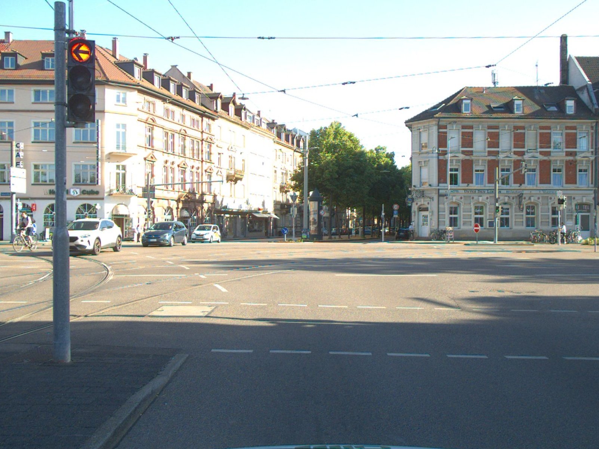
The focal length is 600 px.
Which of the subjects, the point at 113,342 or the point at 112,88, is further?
the point at 112,88

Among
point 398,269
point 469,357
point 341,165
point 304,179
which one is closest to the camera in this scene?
point 469,357

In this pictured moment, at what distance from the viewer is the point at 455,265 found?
2052 cm

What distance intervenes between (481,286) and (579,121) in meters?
50.2

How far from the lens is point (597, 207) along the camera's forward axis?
57.5m

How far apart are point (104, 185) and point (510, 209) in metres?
38.9

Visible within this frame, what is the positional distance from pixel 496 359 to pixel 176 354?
364cm

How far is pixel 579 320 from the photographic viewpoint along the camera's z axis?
9.53 meters

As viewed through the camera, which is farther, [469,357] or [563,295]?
[563,295]

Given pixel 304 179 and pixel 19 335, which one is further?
pixel 304 179

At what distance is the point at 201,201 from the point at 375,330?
66.3 m

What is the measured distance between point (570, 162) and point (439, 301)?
171 feet

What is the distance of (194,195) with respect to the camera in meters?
71.6

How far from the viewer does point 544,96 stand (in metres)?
60.6

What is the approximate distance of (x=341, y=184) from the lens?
69.2 metres

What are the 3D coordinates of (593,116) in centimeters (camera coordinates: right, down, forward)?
(2804, -979, 5704)

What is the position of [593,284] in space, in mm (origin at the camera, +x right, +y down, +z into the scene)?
(7304, 1424, 14903)

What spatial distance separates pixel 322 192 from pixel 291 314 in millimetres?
60955

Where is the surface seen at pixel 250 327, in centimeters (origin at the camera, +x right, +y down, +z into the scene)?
(-68, 136, 842)

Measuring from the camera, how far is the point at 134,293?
1204 cm

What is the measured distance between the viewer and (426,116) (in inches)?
2309

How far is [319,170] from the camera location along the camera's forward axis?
223ft

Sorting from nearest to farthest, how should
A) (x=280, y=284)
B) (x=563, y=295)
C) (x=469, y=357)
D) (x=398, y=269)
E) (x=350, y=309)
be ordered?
(x=469, y=357)
(x=350, y=309)
(x=563, y=295)
(x=280, y=284)
(x=398, y=269)
